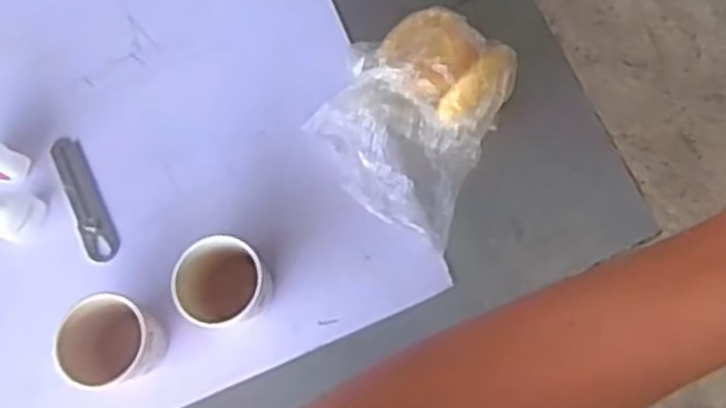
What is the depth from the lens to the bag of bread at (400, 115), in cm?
76.9
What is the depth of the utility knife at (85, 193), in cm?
78.2
